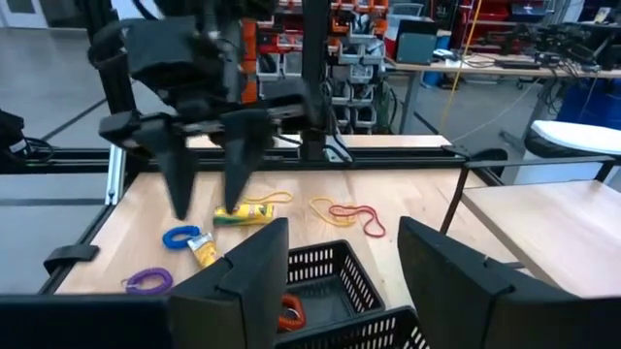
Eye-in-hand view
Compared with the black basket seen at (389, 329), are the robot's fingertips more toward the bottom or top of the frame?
Top.
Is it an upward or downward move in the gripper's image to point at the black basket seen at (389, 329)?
Down.
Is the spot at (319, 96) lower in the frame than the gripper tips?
No.
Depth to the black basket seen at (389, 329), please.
13.0in.
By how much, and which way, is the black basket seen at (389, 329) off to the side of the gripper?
Right 2.8in.
